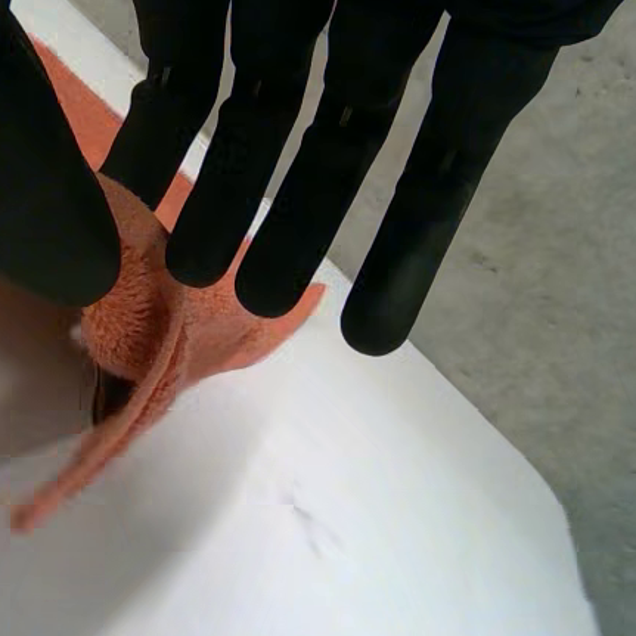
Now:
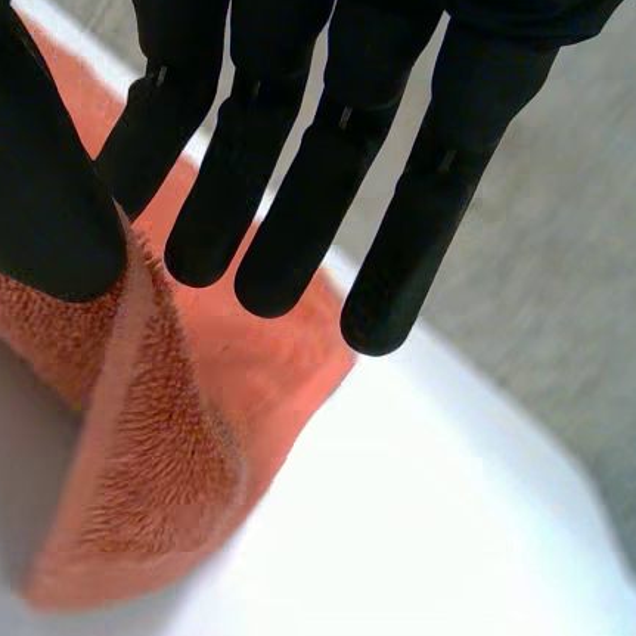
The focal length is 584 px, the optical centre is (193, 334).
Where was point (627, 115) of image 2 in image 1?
[621, 193]
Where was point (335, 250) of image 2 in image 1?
hidden
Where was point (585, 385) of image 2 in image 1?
[567, 425]
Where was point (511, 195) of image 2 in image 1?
[514, 253]
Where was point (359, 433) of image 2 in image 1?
[361, 461]
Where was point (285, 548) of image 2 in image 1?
[299, 550]
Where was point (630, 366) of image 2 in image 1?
[608, 412]
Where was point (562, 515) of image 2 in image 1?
[531, 539]
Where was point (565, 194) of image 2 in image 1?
[562, 256]
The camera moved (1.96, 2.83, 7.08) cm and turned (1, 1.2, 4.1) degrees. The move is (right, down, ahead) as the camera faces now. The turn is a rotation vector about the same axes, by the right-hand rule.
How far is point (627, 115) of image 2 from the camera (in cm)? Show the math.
Same point in image 1: (621, 193)
Lens distortion: small
With the camera's turn undone = (621, 193) rotated by (-1, -1.2, -4.1) degrees = (590, 177)
Disparity in y = 177 - 115 = 62 px
Pixels from centre = 177 - 334 = -157 px
Depth = (focal length * move down - pixels from centre * move ahead) / disparity = (584 * 2.83 - (-157) * 7.08) / 62 = (1652.72 - (-1111.56)) / 62 = 2764.28 / 62 = 44.6 cm
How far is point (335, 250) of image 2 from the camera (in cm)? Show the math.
Same point in image 1: hidden, so can't triangulate
Depth by eye ~ 55.9 cm
